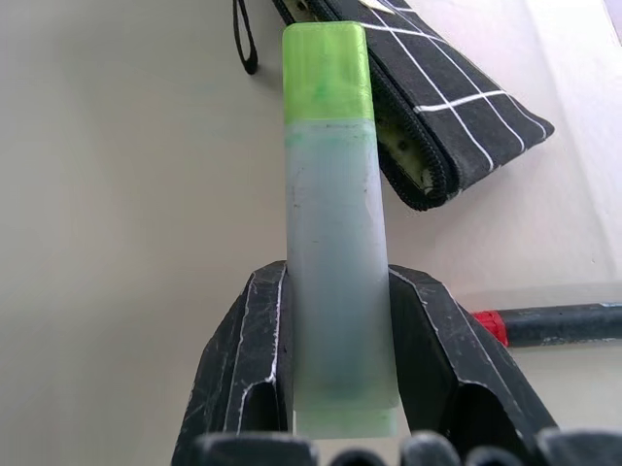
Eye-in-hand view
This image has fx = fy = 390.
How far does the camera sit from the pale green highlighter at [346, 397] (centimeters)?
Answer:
8.2
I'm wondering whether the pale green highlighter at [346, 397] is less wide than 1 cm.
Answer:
No
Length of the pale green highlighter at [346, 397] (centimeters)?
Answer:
10.0
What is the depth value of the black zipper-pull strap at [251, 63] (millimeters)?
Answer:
207
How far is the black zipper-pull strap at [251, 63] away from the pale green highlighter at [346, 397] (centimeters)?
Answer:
18.3
